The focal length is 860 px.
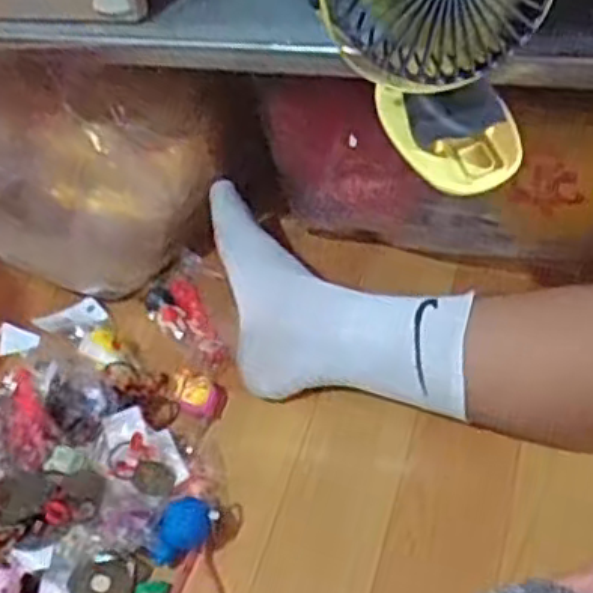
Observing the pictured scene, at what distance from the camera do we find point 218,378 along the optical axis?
723 millimetres

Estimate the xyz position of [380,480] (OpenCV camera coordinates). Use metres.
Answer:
(0.063, 0.137, 0.640)

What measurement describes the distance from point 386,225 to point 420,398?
17.0 centimetres

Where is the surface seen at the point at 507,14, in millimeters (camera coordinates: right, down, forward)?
(107, -143, 421)

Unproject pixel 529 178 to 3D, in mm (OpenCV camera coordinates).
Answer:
(181, -92, 649)

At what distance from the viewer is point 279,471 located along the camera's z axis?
660 millimetres

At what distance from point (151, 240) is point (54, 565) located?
287 mm

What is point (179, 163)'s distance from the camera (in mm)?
747

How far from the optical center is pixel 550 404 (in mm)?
579

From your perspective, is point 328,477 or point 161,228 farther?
point 161,228

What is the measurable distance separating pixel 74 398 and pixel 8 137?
257 millimetres

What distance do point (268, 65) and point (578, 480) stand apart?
36.7cm

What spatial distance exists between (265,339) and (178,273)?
166 mm

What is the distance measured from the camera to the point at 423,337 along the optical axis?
63.5cm

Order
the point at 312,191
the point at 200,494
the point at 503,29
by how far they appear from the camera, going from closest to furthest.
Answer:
the point at 503,29 < the point at 200,494 < the point at 312,191

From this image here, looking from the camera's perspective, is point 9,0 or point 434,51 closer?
point 434,51

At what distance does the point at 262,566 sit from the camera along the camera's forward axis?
0.620 metres

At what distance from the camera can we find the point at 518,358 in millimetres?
578

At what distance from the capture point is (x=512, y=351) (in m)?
0.578

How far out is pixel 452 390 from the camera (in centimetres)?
64.0

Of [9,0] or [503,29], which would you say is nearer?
[503,29]

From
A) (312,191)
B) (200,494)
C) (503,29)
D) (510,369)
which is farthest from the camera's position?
(312,191)

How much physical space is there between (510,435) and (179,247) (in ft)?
1.198
